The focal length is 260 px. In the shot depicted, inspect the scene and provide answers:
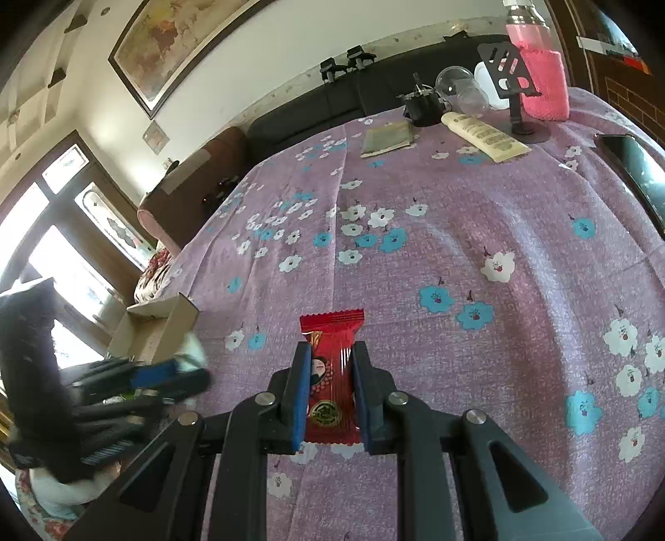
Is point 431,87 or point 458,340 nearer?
point 458,340

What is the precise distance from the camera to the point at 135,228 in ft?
8.296

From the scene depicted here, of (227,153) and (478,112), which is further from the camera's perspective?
(227,153)

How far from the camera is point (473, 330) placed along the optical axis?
0.129 metres

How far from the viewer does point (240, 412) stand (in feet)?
0.233

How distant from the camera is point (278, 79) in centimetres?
126.1

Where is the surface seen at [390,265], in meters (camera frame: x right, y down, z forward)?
(0.044, -0.013, 0.191)

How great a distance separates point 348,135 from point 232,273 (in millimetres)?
354

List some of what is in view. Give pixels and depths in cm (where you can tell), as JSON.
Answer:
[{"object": "box", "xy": [166, 320]}, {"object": "flat grey-green packet", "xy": [388, 139], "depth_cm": 34.5}, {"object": "red snack packet", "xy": [332, 366], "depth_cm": 11.1}, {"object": "cream tube", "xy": [482, 135], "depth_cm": 21.8}, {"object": "clear glass", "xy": [461, 89]}, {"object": "black phone stand", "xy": [511, 83]}]

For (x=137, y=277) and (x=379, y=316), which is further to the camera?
(x=137, y=277)

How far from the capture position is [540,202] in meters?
0.147

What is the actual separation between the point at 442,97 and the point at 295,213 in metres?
0.312

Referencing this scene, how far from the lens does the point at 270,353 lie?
0.194 meters

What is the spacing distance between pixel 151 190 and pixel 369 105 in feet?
4.110

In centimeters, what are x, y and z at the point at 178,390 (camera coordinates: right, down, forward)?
(-9.9, 7.1, 13.3)

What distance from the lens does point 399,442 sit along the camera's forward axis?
2.56 inches

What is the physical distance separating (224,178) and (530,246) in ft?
5.478

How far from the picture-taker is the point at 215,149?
1396 mm
